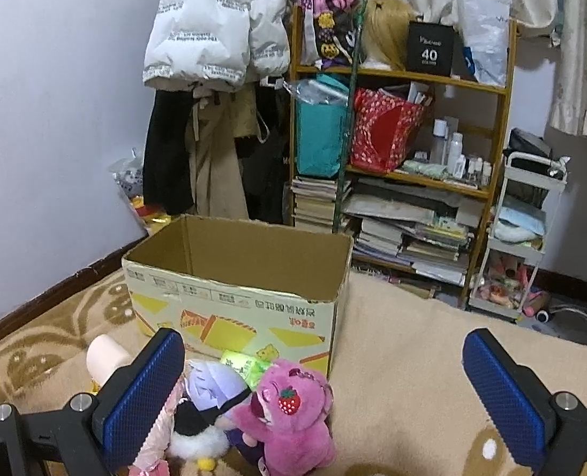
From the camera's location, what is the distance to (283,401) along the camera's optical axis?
0.677 feet

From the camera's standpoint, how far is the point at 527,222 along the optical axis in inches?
33.21

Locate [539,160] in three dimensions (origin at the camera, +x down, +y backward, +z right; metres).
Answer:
(-0.218, -0.714, 0.675)

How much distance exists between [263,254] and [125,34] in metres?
1.150

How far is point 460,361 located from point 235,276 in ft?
1.091

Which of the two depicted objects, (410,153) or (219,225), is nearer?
(219,225)

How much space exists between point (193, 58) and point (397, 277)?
0.974 meters

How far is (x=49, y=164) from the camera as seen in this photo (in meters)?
0.919

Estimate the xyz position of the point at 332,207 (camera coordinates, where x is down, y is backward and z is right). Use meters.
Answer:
(-0.103, -1.119, 0.132)

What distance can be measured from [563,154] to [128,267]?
1335 millimetres

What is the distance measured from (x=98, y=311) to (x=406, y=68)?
100.2 cm

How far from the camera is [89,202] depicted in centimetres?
110.5

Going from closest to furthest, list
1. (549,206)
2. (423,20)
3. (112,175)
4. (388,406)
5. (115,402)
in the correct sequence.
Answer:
1. (115,402)
2. (388,406)
3. (423,20)
4. (549,206)
5. (112,175)

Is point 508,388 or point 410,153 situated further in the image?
point 410,153

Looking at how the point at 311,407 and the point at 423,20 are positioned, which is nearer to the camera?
the point at 311,407

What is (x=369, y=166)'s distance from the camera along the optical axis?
3.325 ft

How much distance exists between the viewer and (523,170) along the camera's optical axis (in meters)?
0.750

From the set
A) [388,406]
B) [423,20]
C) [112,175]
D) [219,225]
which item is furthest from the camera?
[112,175]

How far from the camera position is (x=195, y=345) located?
1.194 ft

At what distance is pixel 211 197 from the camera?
120.9 centimetres

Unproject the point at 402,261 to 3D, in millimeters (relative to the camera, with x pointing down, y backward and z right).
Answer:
(82, -1111, 379)

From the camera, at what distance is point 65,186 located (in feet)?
3.275

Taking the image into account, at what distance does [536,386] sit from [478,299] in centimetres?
110.3
